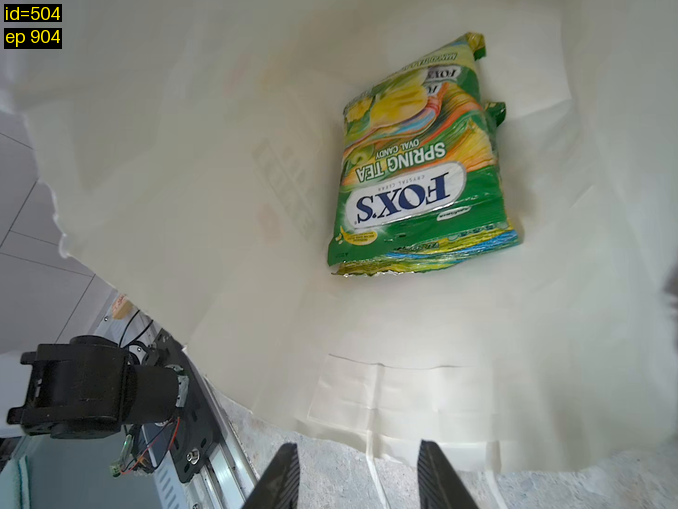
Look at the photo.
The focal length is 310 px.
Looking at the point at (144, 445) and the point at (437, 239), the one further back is the point at (144, 445).
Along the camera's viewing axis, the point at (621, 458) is 16.8 centimetres out.
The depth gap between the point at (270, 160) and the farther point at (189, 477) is 10.8 centimetres.
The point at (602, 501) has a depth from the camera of 16.7 centimetres.
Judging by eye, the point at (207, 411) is 36.8 centimetres from the camera.
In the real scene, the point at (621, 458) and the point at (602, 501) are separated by 2.6 centimetres, point to point.
